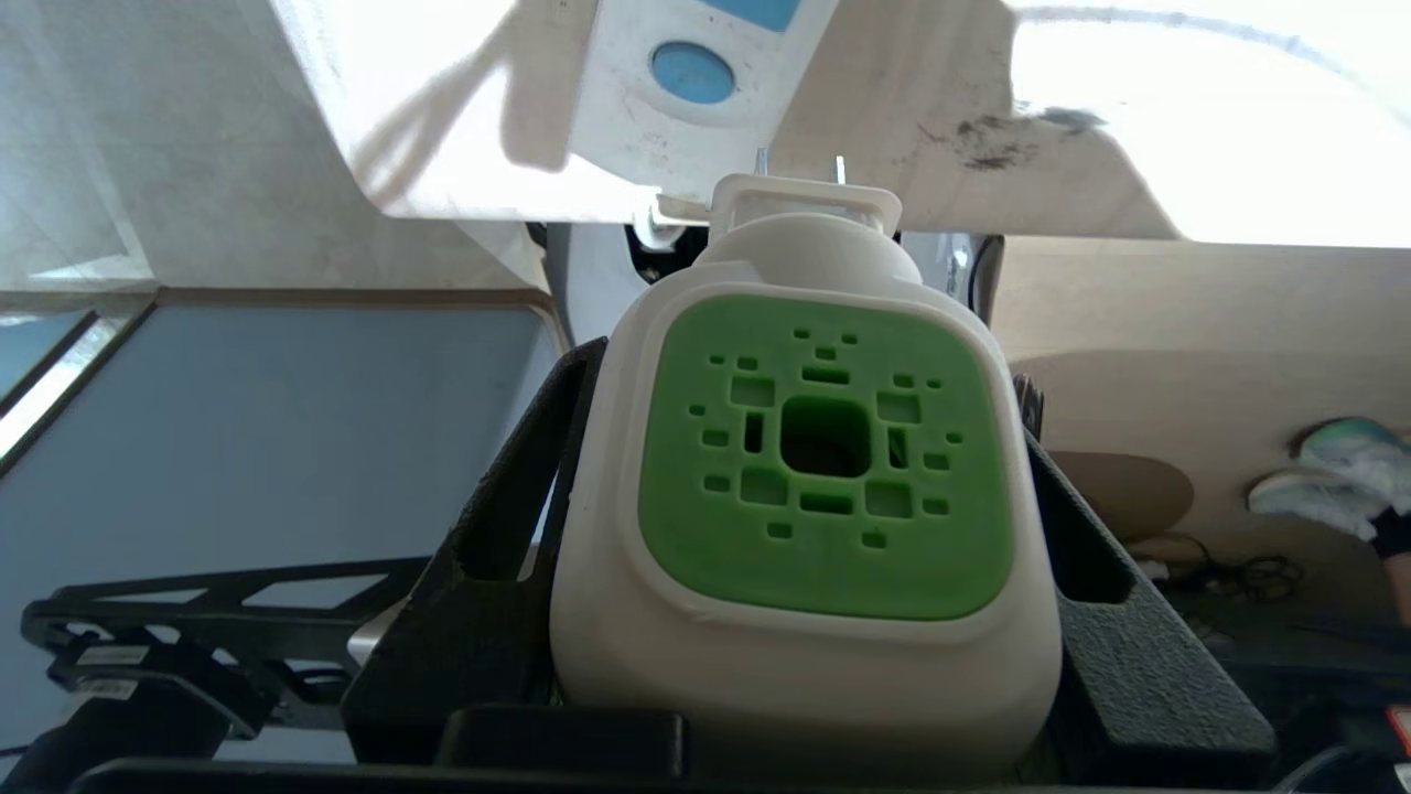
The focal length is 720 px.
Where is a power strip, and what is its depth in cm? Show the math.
Pixel: (695, 89)
Edge pixels: (587, 58), (786, 106)
Size in pixels = sqrt((786 - 587)**2 + (106 - 58)**2) = 205 px
True size ~ 6.7 cm
Distance from the camera = focal length * true size / size in pixels = 720 * 6.7 / 205 = 23.5 cm
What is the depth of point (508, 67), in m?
0.236
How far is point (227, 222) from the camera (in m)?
1.319
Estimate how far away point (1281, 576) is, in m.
1.344
